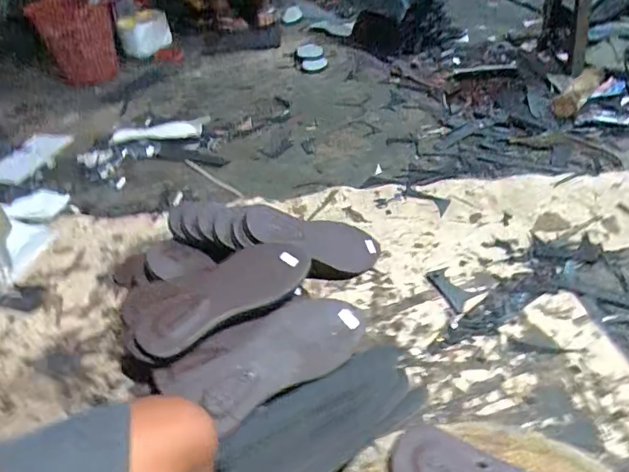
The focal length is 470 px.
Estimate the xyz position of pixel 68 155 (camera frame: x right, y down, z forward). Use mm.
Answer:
(-586, -192, 1132)

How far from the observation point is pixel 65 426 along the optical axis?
42.7 centimetres

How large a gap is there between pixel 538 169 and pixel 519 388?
57.1 centimetres

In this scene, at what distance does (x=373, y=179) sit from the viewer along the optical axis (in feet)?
3.362

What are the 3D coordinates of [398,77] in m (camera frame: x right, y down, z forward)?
(0.268, -0.504, 1.506)

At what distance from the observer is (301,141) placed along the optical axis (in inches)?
50.05

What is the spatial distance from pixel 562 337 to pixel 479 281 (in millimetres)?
146

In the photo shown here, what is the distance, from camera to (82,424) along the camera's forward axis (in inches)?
16.82

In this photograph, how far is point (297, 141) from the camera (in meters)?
1.265

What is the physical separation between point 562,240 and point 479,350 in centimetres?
29.6

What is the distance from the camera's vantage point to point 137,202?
1027mm

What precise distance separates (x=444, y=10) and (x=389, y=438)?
1.850 metres

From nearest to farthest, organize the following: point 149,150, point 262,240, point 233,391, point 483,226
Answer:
1. point 233,391
2. point 262,240
3. point 483,226
4. point 149,150

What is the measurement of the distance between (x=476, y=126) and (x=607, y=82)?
42.4 centimetres

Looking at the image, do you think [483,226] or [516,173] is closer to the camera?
[483,226]

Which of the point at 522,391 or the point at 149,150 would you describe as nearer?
the point at 522,391

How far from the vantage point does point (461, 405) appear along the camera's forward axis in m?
0.586

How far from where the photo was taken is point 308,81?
1.606m

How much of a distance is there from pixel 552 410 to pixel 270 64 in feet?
5.052

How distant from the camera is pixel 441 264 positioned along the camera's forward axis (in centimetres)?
78.7

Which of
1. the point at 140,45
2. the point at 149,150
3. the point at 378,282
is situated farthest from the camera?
the point at 140,45

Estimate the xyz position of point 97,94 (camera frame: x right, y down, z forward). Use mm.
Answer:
(-713, -462, 1554)

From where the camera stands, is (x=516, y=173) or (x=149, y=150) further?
(x=149, y=150)
